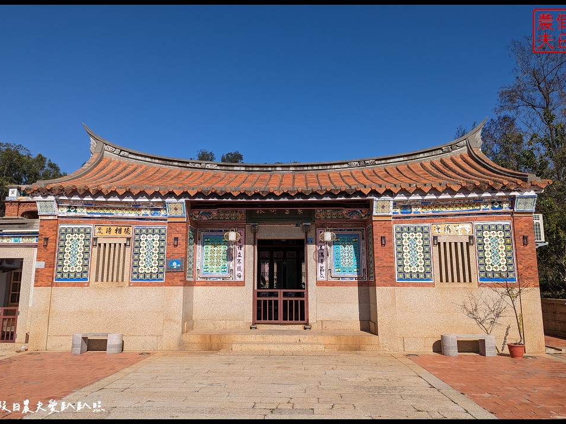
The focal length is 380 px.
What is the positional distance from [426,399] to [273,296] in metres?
5.59

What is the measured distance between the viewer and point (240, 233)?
9.94 metres

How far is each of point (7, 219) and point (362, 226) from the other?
361 inches

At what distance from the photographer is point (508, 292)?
796cm

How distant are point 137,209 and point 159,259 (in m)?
1.29

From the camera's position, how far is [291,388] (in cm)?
542

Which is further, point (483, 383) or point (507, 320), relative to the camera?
point (507, 320)

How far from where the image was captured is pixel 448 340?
7812mm

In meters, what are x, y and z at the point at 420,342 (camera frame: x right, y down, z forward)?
(2.98, 2.84, 8.21)

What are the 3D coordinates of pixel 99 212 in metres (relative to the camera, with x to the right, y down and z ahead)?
(-4.27, 0.01, 8.86)

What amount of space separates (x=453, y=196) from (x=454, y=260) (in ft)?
4.69

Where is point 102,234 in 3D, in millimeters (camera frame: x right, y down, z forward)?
(-4213, 529, 8848)

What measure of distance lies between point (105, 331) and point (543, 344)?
942 cm

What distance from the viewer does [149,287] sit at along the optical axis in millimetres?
8663

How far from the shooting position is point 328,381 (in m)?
5.81

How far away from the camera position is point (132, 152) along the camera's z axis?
1133 cm

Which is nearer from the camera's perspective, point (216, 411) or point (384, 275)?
point (216, 411)

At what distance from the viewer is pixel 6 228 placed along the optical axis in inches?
374

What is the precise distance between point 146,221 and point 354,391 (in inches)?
236

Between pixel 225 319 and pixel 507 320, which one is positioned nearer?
pixel 507 320

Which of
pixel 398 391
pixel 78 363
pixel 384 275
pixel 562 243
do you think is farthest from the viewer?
pixel 562 243

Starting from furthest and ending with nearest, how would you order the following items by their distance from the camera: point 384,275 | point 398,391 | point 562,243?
1. point 562,243
2. point 384,275
3. point 398,391

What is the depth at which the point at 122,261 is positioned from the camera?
8.81m
